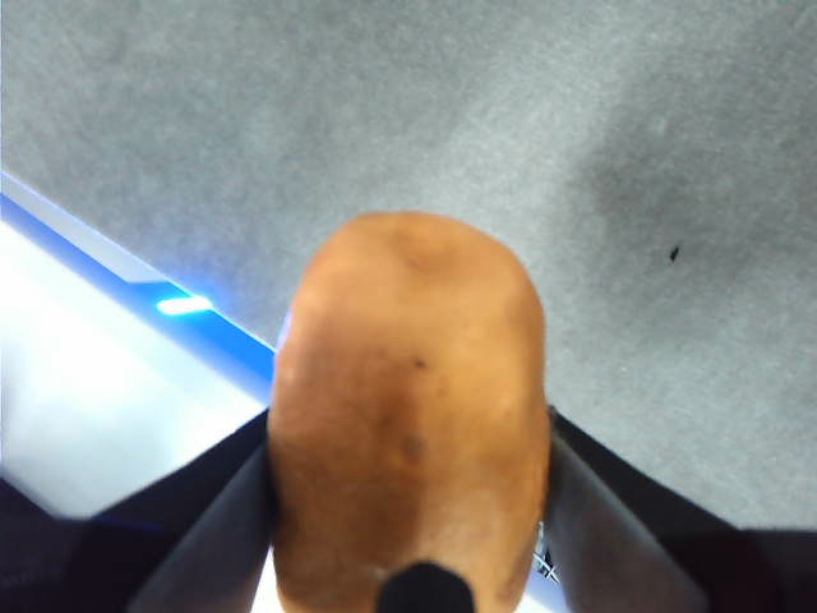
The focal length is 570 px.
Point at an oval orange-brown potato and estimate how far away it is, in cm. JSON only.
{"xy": [410, 424], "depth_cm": 8.6}
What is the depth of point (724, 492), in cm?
23.8
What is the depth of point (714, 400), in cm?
23.3
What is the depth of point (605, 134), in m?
0.224
